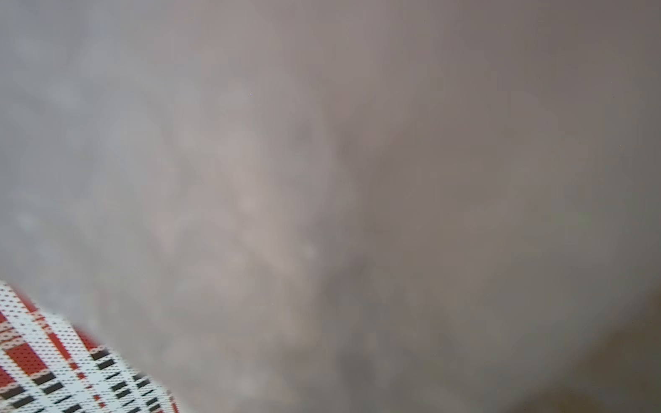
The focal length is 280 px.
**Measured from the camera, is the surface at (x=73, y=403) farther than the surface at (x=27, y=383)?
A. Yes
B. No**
A. Yes

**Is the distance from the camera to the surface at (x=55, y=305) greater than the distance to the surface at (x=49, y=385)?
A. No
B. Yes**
A. No

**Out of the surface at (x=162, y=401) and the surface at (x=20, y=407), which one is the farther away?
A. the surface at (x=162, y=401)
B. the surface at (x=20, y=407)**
A. the surface at (x=162, y=401)

